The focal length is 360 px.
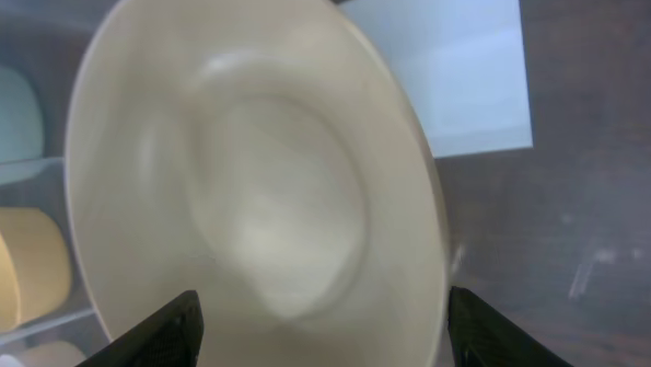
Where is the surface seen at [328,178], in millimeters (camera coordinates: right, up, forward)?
(1, 3, 167)

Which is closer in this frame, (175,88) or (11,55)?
(175,88)

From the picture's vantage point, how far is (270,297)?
0.635 ft

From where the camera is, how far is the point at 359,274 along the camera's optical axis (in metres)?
0.17

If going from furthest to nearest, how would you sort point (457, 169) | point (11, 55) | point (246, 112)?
point (11, 55) > point (246, 112) > point (457, 169)

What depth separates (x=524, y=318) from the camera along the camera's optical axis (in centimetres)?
14.2

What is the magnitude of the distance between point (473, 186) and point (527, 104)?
0.04 meters

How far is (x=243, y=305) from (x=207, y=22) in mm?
148

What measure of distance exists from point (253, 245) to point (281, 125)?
2.72 inches

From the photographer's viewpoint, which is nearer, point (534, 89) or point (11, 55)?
point (534, 89)

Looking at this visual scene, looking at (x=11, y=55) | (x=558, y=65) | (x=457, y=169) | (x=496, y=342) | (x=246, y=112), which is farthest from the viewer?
(x=11, y=55)

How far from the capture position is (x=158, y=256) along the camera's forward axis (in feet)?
0.69

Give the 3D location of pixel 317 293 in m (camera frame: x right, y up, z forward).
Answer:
(-0.004, -0.055, 0.179)

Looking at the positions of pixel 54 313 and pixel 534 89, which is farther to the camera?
pixel 54 313

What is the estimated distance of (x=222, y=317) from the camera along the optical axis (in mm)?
197

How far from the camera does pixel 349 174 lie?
16.0 cm

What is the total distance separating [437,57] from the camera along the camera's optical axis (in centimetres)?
14.3

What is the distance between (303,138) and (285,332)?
0.10m

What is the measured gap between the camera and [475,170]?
142mm

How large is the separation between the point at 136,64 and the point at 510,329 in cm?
19.1

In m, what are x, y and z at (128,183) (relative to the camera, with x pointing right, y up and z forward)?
(-0.116, 0.000, 0.205)

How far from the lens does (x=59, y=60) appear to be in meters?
0.29

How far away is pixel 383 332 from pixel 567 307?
70mm
